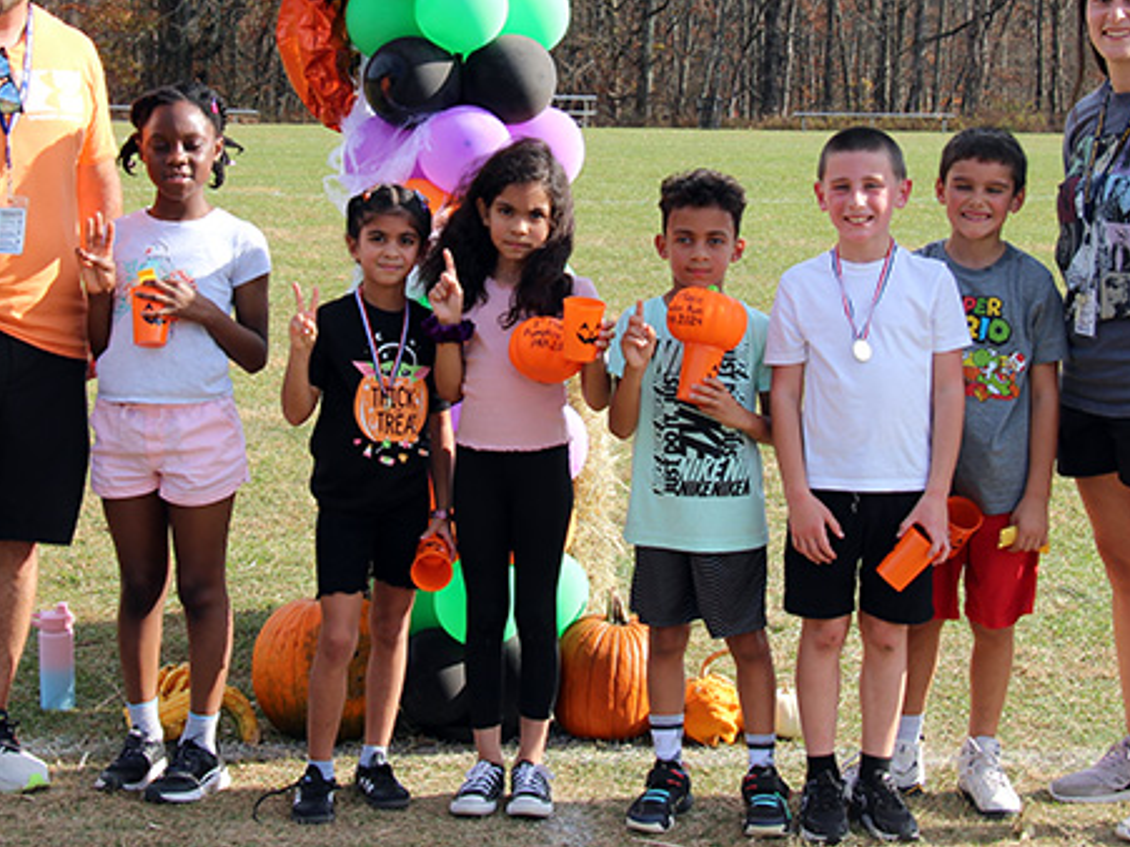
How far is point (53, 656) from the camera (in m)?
4.46
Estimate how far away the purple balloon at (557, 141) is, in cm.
473.4
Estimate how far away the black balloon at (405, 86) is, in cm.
446.5
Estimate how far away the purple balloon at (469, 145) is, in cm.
437.5
